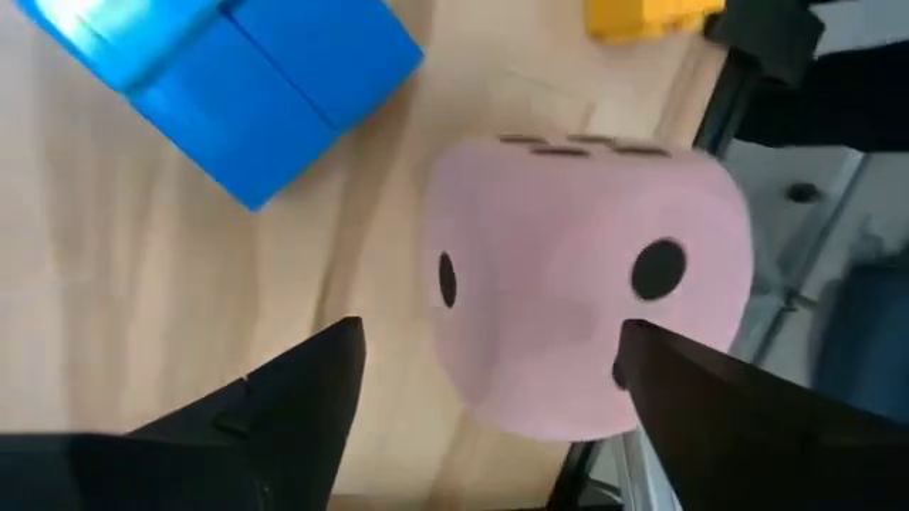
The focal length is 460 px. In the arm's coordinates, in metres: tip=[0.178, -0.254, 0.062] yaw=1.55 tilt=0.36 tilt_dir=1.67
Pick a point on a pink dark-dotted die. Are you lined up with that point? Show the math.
Pink dark-dotted die: at (583, 284)
Where the gripper would land: (462, 302)
Gap right in the picture ~ 0.025 m
Gap up in the picture ~ 0.011 m
Picture right, in the arm's axes = (cos(yaw), sin(yaw)) = (cos(1.55), sin(1.55)) = (0.021, 1.000)
Picture up, in the arm's axes = (-sin(yaw), cos(yaw)) = (-1.000, 0.021)
Move = gap right * picture right + gap up * picture up = 0.025 * (0.021, 1.000) + 0.011 * (-1.000, 0.021) = (-0.010, 0.025) m
Goal = tip + move = (0.178, -0.254) + (-0.010, 0.025) = (0.168, -0.229) m
Length of the move = sqrt((-0.010)**2 + 0.025**2) = 0.027 m
Lined up (within 0.02 m)? 0.027 >= 0.02, so no
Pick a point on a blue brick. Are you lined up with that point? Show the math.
Blue brick: at (240, 71)
Where the gripper would land: (462, 302)
Gap right in the picture ~ -0.051 m
Gap up in the picture ~ 0.062 m
Picture right, in the arm's axes = (cos(yaw), sin(yaw)) = (cos(1.55), sin(1.55)) = (0.021, 1.000)
Picture up, in the arm's axes = (-sin(yaw), cos(yaw)) = (-1.000, 0.021)
Move = gap right * picture right + gap up * picture up = -0.051 * (0.021, 1.000) + 0.062 * (-1.000, 0.021) = (-0.063, -0.050) m
Goal = tip + move = (0.178, -0.254) + (-0.063, -0.050) = (0.115, -0.304) m
Length of the move = sqrt((-0.063)**2 + (-0.050)**2) = 0.080 m
Lined up (within 0.02 m)? 0.080 >= 0.02, so no
